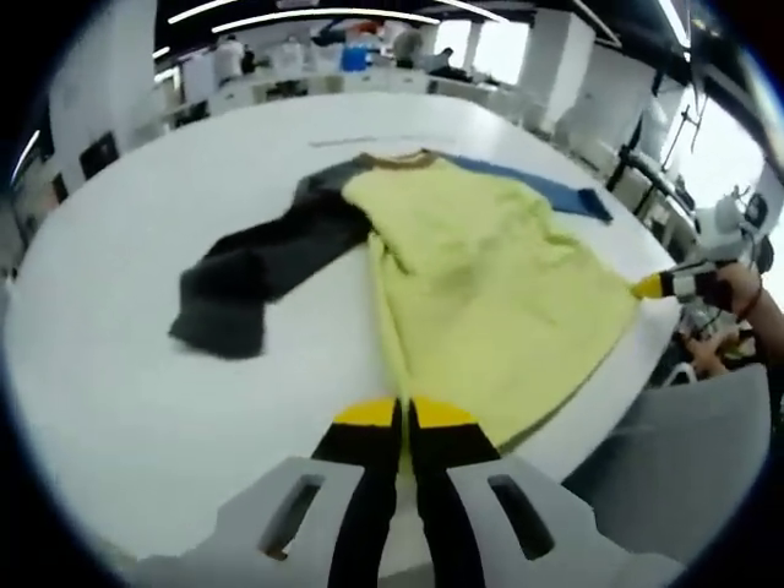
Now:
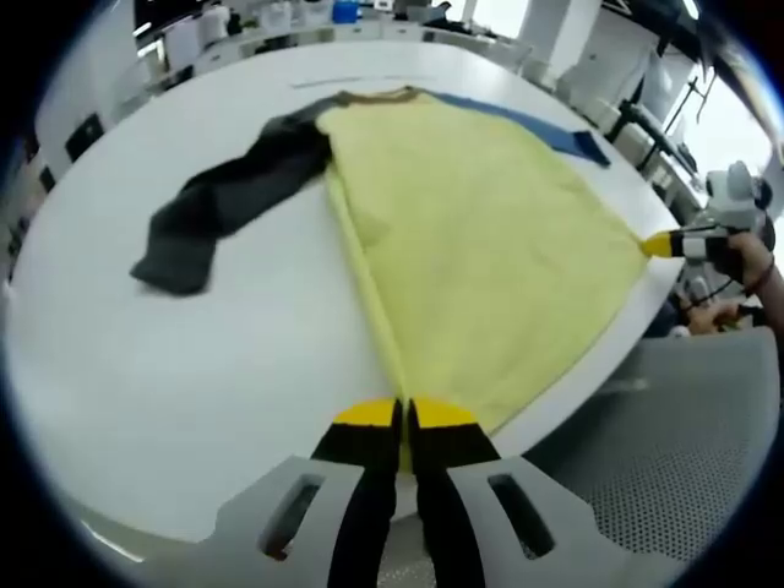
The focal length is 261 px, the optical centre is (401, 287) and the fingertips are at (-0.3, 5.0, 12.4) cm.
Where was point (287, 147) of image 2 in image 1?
[320, 214]
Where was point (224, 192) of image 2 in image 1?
[265, 257]
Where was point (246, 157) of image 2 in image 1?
[283, 221]
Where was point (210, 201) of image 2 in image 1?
[253, 266]
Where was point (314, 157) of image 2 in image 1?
[345, 221]
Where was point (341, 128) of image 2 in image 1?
[368, 193]
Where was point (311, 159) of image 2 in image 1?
[342, 223]
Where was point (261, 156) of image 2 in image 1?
[296, 220]
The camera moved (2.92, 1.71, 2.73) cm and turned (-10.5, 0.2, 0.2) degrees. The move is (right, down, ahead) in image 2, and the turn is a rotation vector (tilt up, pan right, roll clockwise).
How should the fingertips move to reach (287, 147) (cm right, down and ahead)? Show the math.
In image 1: (320, 214)
Lens distortion: too large to triangulate
Estimated depth ~ 21.8 cm
Right of the camera ~ -11.6 cm
Down from the camera ~ -14.2 cm
Offset = (right, down, depth) - fingertips = (-11.6, -14.2, 21.8) - (-0.3, 5.0, 12.4) = (-11.3, -19.2, 9.4) cm
Between the fingers? no
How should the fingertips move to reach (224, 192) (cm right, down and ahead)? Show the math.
In image 1: (265, 257)
Lens distortion: too large to triangulate
Estimated depth ~ 18.8 cm
Right of the camera ~ -16.3 cm
Down from the camera ~ -8.7 cm
Offset = (right, down, depth) - fingertips = (-16.3, -8.7, 18.8) - (-0.3, 5.0, 12.4) = (-16.0, -13.7, 6.4) cm
Between the fingers? no
